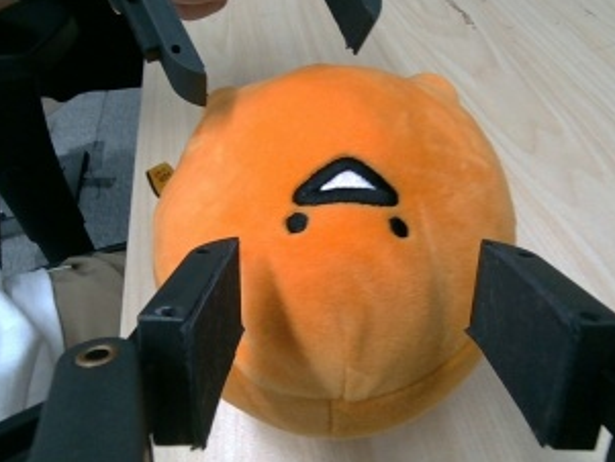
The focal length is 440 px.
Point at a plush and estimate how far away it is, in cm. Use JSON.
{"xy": [342, 225], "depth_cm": 11.2}
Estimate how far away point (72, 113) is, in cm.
161.6
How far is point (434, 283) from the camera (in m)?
0.103
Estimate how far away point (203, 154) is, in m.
0.145
